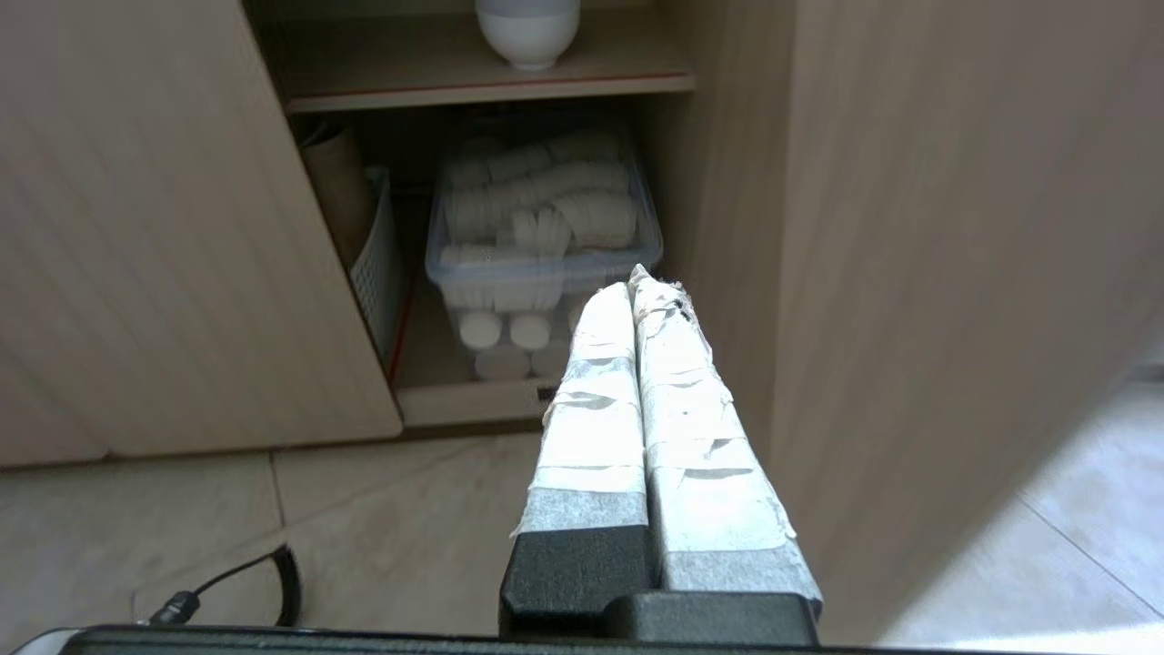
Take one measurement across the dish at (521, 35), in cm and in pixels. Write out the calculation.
True size ≈ 9.7 cm
Opposite edges: (484, 35), (575, 35)
Apparent size = 575 - 484 = 91 px
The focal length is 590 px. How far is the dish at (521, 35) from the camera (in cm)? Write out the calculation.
Depth = focal length · true size / apparent size = 590 · 9.7 / 91 = 62.9 cm
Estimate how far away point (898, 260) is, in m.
0.324
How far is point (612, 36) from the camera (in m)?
0.717
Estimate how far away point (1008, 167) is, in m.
0.244
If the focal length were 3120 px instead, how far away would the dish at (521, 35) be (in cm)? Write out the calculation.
Depth = focal length · true size / apparent size = 3120 · 9.7 / 91 = 332.6 cm
